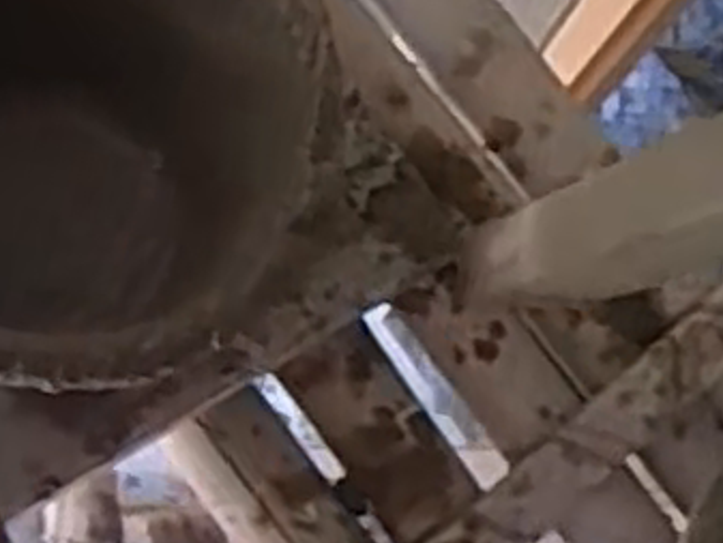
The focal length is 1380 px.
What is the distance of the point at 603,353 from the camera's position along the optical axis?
0.87 meters

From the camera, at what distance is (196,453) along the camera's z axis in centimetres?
80.5

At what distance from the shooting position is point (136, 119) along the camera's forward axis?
747 mm

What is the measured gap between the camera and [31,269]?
0.76m

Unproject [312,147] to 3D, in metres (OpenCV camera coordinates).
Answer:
(-0.022, -0.055, 0.609)

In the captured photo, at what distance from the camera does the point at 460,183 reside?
0.88m

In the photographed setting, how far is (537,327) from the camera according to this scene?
88.1 centimetres

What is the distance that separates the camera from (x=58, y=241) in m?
0.76

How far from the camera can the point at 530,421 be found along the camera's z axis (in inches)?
33.19

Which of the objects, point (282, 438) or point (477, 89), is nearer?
point (282, 438)

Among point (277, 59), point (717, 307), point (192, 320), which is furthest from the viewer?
point (717, 307)

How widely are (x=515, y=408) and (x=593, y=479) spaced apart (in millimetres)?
63

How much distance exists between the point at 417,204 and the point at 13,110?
0.24 meters

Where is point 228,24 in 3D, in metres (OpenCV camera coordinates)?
(-0.063, -0.118, 0.650)

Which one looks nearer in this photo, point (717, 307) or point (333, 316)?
point (333, 316)

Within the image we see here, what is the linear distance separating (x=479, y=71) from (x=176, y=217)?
24.8cm

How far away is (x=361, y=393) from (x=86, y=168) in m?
0.21

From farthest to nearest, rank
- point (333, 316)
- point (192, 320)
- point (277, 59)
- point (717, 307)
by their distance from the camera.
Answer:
point (717, 307) → point (333, 316) → point (277, 59) → point (192, 320)

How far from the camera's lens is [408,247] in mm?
796

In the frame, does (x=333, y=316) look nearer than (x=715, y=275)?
Yes

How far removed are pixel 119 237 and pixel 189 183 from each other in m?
0.05

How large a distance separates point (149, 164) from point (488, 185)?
0.758 ft

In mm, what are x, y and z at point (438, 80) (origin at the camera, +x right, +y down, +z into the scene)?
(49, -123, 902)
